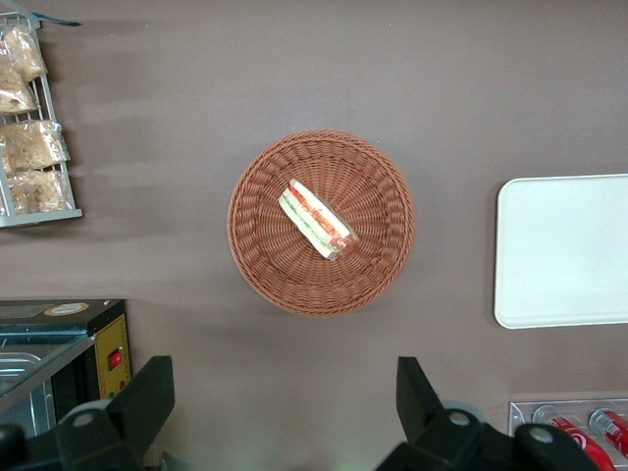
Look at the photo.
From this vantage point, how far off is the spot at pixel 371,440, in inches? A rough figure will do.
27 in
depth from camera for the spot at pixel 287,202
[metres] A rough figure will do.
0.57 m
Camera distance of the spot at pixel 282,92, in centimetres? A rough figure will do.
59 cm
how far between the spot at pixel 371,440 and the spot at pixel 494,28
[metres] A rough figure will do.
0.71 m
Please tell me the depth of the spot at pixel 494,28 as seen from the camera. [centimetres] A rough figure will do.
58 cm
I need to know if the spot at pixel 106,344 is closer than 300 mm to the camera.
no
